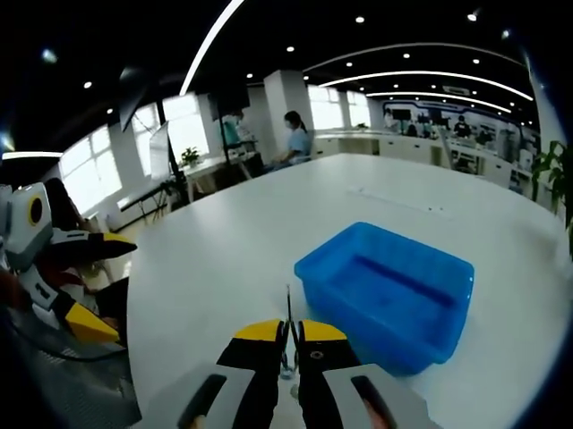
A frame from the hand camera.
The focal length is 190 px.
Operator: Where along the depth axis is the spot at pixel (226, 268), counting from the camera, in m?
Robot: The depth is 0.288 meters.
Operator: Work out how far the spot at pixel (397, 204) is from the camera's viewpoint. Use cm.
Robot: Around 38.9 centimeters.
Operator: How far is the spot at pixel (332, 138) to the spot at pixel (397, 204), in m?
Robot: I get 2.939 meters.
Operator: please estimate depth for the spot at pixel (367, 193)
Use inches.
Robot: Maybe 18.3 inches.
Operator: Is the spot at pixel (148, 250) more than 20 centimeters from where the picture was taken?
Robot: Yes
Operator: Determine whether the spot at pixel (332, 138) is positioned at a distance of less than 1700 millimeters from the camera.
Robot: No
